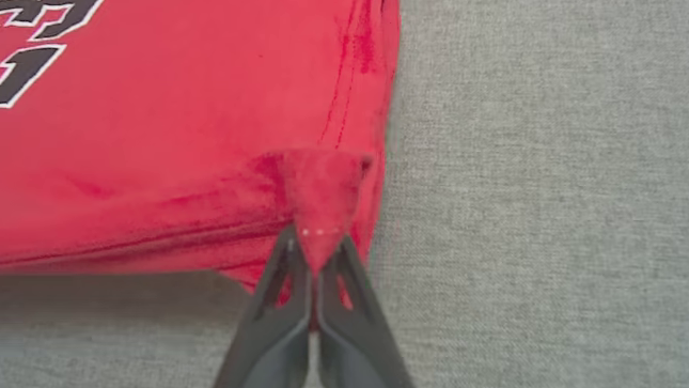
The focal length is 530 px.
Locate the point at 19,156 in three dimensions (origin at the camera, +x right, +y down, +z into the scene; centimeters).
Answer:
(-12.6, -1.4, 19.2)

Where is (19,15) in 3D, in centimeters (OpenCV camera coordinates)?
(-16.1, -8.9, 24.4)

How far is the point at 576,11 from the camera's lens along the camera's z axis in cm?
21.2

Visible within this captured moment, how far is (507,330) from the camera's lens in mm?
158

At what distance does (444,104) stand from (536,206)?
50mm

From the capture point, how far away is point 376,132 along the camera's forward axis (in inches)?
7.20

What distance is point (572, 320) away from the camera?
157mm

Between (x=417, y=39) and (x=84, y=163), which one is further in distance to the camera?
(x=417, y=39)

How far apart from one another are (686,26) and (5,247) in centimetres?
25.3

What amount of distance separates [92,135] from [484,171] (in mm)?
146

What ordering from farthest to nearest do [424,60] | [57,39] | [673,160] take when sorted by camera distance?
[57,39], [424,60], [673,160]

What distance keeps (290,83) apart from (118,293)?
0.098 meters

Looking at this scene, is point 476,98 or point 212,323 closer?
point 212,323

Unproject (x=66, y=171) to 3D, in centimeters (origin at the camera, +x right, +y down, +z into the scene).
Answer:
(-10.3, -0.8, 18.6)

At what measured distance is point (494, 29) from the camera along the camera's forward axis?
0.212 meters

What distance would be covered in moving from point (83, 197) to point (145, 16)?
9.7 cm

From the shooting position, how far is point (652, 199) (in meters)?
0.171

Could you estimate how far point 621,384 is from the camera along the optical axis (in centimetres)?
14.9

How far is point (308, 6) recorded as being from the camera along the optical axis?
0.712 ft

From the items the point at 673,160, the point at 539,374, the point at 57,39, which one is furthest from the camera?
the point at 57,39

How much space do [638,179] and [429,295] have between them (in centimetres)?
7.7

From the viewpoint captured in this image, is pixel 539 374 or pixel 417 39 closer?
pixel 539 374

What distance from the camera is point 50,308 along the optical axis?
0.585ft
